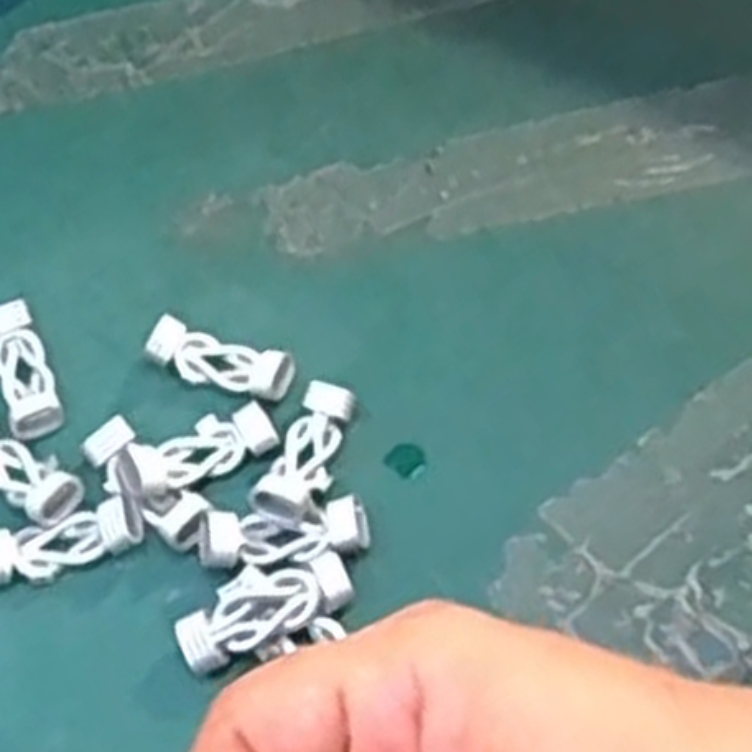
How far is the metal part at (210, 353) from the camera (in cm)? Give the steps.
Edges: (147, 339), (291, 385)
True size ≈ 4.5 cm
Size in the image = √((291 − 147)² + (385 − 339)²) = 151 px
Focal length ≈ 1290 px
Distance from the camera = focal length × true size ÷ size in the image = 1290 × 4.5 ÷ 151 = 38.4 cm
